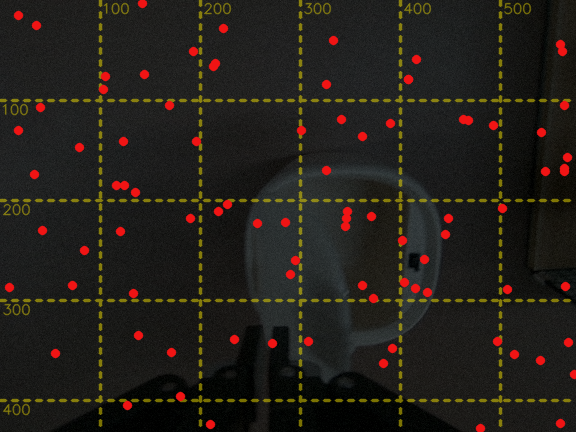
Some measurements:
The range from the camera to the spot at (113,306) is 40.9 cm.
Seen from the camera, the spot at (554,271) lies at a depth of 35.1 cm.
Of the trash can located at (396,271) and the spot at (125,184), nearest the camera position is the trash can located at (396,271).
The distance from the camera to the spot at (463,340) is 39.6 cm.
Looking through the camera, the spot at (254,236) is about 23.3 cm away.
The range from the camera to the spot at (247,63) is 32.7 cm.
